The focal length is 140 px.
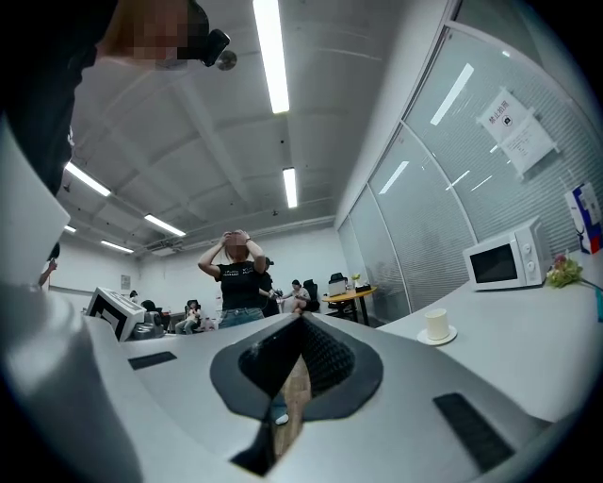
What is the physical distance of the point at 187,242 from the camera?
397.0 centimetres

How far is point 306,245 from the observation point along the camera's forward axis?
4.024 m

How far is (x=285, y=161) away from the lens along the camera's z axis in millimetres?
2892

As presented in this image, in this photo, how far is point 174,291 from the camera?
356.3 cm

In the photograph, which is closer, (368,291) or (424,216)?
(424,216)

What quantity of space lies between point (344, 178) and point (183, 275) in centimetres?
529.8

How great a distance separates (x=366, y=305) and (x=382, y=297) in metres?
0.745

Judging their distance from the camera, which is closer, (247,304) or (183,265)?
(247,304)

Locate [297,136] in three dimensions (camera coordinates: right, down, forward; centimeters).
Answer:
(-10.1, -194.7, 224.9)

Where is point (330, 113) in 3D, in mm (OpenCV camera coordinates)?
(465, -2200, 1917)

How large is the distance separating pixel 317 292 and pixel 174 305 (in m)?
4.500

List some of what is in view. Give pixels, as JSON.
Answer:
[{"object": "cup", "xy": [437, 324]}]

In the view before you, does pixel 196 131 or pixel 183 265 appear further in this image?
pixel 183 265

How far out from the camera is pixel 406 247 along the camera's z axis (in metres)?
1.487

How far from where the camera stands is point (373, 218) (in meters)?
2.103

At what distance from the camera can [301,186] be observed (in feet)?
11.952

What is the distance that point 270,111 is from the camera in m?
1.771

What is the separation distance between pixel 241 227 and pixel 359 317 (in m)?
4.028
